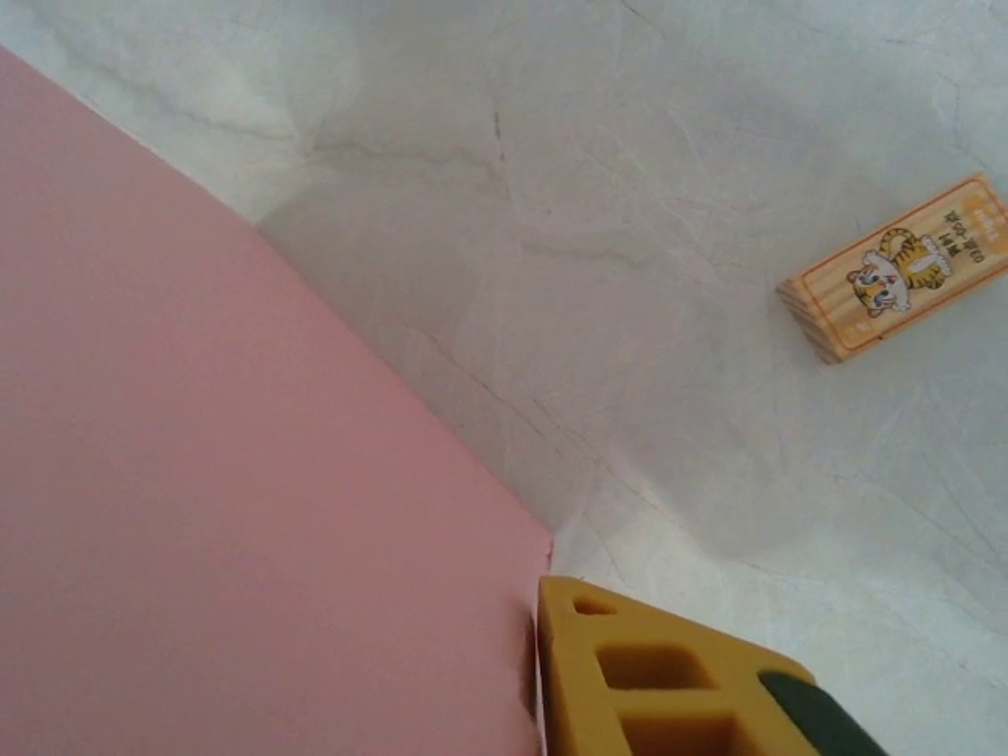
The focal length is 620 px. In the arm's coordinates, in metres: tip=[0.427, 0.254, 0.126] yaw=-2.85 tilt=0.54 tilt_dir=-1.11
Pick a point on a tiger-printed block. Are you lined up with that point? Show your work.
Tiger-printed block: pixel (890, 268)
Spot straight below the gripper: (538, 512)
Offset right in the picture ≈ 0.103 m
Offset up in the picture ≈ 0.071 m
Picture right, in the arm's axes = (cos(yaw), sin(yaw)) = (cos(-2.85), sin(-2.85)) = (-0.958, -0.287)
Picture up, in the arm's axes = (-sin(yaw), cos(yaw)) = (0.287, -0.958)
Move = offset right × picture right + offset up × picture up = 0.103 × (-0.958, -0.287) + 0.071 × (0.287, -0.958) = (-0.078, -0.098) m
Goal = tip + move = (0.427, 0.254) + (-0.078, -0.098) = (0.349, 0.156) m
Distance to move = √((-0.078)² + (-0.098)²) = 0.125 m
Lined up (within 0.02 m)? 0.125 ≥ 0.02, so no
